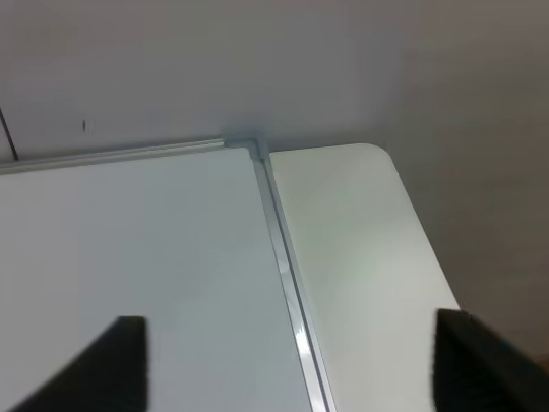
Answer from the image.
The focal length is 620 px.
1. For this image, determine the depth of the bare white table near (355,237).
60.5cm
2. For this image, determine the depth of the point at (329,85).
65.3cm
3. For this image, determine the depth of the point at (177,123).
65.9cm
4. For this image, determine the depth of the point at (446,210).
85.4cm
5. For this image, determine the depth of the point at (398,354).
51.2cm
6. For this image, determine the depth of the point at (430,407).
47.9cm
